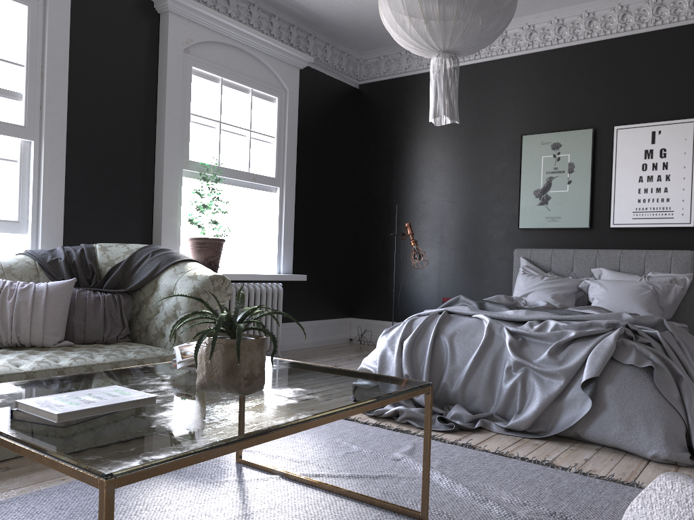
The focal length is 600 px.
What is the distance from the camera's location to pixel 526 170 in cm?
678

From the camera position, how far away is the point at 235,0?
6.26 metres

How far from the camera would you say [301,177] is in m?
7.32

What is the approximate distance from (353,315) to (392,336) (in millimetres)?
3586

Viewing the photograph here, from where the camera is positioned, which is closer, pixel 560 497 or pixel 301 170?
pixel 560 497

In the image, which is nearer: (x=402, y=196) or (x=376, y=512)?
(x=376, y=512)

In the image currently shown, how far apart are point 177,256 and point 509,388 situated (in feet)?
8.13

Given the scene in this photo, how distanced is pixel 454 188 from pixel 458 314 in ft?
9.88

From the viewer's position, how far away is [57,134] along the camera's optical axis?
4726 mm

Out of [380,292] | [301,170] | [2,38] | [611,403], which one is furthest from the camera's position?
[380,292]

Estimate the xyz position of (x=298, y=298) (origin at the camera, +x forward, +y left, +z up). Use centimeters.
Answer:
(735, 59, -33)

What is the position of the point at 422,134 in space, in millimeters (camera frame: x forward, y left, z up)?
(7627, -959, 1748)

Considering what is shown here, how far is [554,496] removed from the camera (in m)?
2.74

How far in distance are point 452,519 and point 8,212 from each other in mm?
3943

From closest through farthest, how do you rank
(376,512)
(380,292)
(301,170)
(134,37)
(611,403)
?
1. (376,512)
2. (611,403)
3. (134,37)
4. (301,170)
5. (380,292)

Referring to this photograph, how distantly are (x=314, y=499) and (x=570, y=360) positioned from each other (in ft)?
6.57

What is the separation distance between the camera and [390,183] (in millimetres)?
7903

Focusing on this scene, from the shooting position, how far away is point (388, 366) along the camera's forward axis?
14.5 ft

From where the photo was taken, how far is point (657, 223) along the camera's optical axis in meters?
5.99

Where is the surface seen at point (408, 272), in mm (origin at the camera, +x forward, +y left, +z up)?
(7718, -788, -7)

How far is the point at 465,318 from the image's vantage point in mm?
4601

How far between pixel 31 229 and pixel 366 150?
4.62m

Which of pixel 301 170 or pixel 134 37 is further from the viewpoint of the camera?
pixel 301 170
